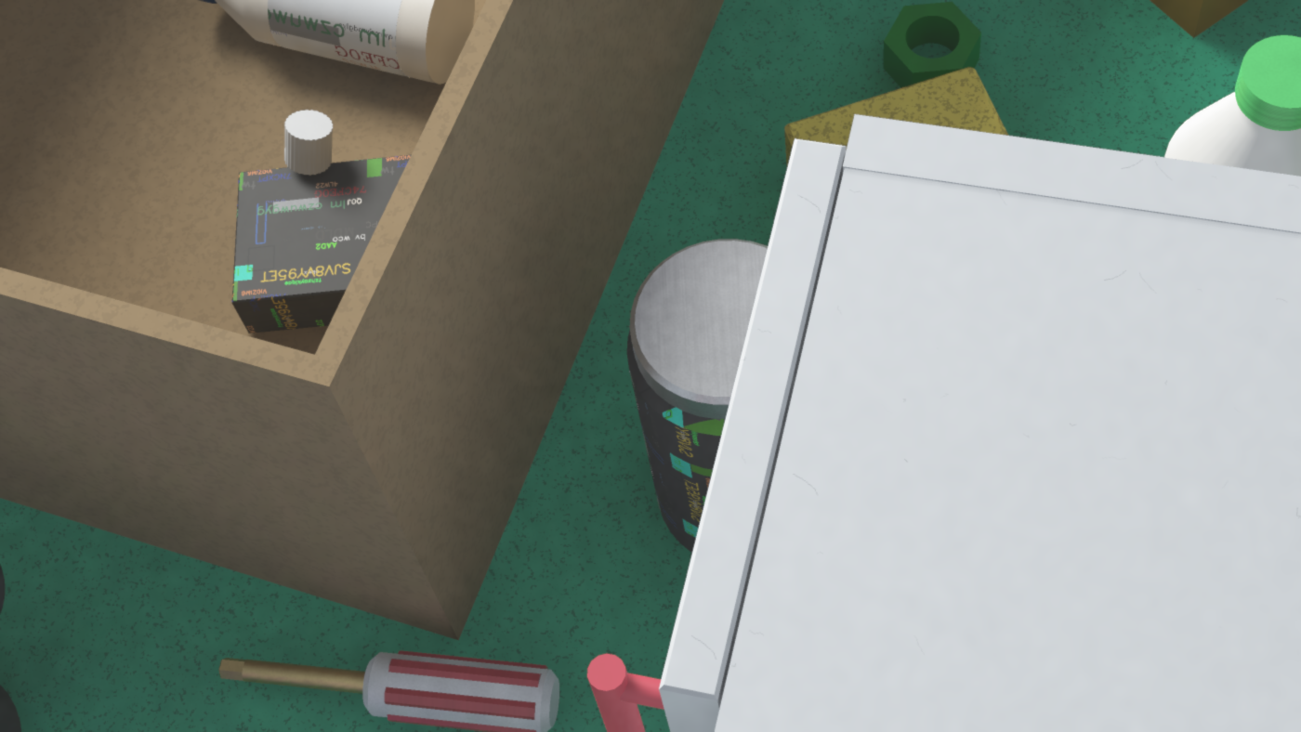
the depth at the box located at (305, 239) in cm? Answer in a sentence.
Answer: The estimated depth of the box located at (305, 239) from the camera is 84.7 cm.
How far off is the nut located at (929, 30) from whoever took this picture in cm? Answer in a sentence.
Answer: The distance from the camera to the nut located at (929, 30) is 89.6 cm.
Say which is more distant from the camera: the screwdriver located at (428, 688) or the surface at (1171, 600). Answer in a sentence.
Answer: Ranking the screwdriver located at (428, 688) and the surface at (1171, 600) by depth, the farther comes out as the screwdriver located at (428, 688).
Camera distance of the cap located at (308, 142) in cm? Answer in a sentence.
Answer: The cap located at (308, 142) appears at a camera distance of 84.5 cm.
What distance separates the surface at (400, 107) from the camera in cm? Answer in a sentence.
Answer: The surface at (400, 107) lies at roughly 91.2 cm from the camera.
